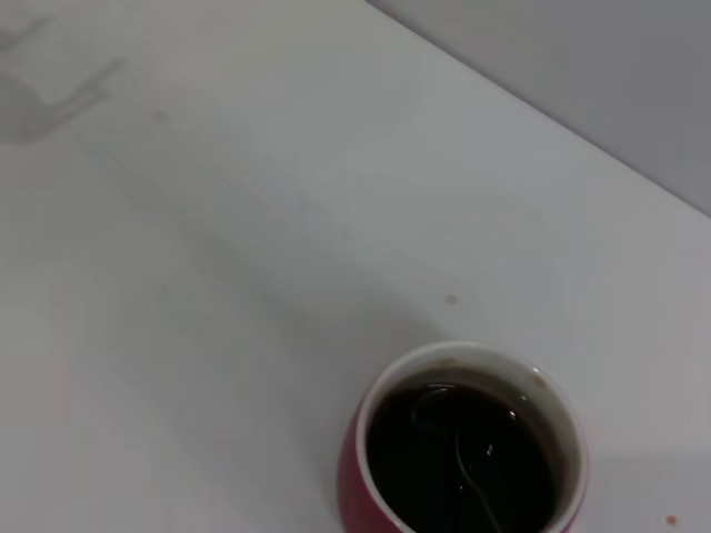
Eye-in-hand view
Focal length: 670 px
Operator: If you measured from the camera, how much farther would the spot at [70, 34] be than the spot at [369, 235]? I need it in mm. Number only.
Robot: 75
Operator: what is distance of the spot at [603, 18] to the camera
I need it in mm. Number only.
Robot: 338
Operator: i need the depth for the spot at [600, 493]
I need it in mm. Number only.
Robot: 308
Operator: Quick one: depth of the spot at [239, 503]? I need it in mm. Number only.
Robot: 299
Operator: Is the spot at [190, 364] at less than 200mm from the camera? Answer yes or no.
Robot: No
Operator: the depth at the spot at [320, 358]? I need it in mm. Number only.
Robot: 337
